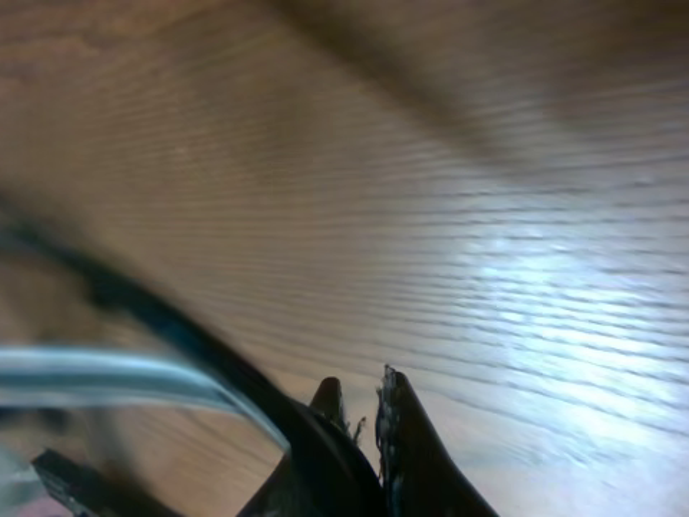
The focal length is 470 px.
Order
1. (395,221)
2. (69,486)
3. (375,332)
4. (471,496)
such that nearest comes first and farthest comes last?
1. (471,496)
2. (395,221)
3. (375,332)
4. (69,486)

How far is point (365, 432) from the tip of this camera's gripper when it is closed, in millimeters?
152

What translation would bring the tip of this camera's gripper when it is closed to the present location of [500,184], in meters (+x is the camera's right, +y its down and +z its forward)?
(0.049, -0.059, 0.056)

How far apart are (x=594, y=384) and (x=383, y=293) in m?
0.084

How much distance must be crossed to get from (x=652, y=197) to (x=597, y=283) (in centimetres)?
3.1

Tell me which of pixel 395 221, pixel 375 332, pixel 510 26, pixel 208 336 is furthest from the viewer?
pixel 208 336

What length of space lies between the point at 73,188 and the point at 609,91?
30.2 cm

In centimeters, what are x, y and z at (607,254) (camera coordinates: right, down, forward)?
(8.1, -0.1, 14.1)

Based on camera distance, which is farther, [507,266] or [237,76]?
[237,76]

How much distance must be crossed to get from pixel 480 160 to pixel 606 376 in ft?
0.280

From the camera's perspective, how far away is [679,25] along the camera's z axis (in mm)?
111

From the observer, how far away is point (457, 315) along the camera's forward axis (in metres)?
0.179

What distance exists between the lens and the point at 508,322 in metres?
0.168

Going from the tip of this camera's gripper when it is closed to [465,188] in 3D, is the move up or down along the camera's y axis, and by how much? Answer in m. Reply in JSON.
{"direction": "up", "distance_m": 0.058}

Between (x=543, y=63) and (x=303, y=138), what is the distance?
0.092m

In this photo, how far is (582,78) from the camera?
12.7 centimetres

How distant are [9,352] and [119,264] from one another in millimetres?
317

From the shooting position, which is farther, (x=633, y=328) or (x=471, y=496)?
(x=633, y=328)

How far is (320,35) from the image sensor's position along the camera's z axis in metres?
0.165

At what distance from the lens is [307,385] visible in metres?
0.247

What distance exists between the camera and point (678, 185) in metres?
0.124

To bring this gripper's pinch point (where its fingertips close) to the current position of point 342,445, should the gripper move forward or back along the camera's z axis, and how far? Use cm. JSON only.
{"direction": "back", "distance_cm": 2.1}

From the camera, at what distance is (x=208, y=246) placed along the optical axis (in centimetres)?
24.7

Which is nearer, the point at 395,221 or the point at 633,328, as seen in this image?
the point at 633,328

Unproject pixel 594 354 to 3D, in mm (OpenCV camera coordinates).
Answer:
(85, 32, 155)

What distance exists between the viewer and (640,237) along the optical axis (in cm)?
13.4

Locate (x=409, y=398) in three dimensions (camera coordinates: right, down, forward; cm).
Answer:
(1.2, 2.5, 8.2)
